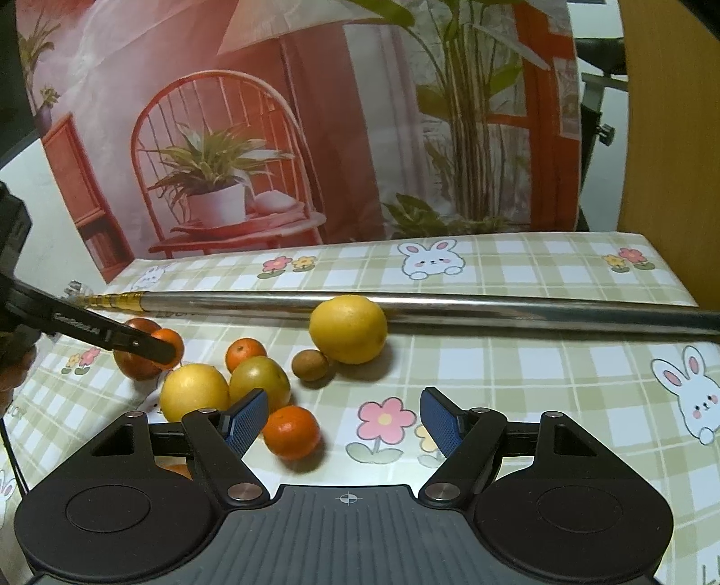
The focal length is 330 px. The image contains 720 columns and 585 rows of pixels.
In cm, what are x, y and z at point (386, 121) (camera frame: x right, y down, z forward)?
(6.8, -31.9, 48.9)

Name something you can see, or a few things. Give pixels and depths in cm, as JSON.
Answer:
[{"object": "tangerine", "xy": [291, 430], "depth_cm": 20.2}]

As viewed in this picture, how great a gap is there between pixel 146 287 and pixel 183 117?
33.7cm

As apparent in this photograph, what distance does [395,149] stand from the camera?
519 mm

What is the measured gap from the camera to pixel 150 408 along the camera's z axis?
0.277 m

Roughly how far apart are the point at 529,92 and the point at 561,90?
0.062 m

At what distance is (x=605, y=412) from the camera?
0.583ft

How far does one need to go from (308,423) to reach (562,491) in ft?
0.577

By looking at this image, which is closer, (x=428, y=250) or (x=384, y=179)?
(x=428, y=250)

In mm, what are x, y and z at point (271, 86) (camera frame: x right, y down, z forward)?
(-125, -388, 466)

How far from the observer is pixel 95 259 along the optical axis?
30.35 inches

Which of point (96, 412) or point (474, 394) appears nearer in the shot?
point (474, 394)

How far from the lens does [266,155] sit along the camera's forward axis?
1.827 feet

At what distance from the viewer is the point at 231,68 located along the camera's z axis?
445 mm

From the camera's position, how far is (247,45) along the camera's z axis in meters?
0.414

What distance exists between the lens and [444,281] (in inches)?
13.06

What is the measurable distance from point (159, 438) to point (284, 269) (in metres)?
0.357

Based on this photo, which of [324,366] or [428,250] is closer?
[324,366]
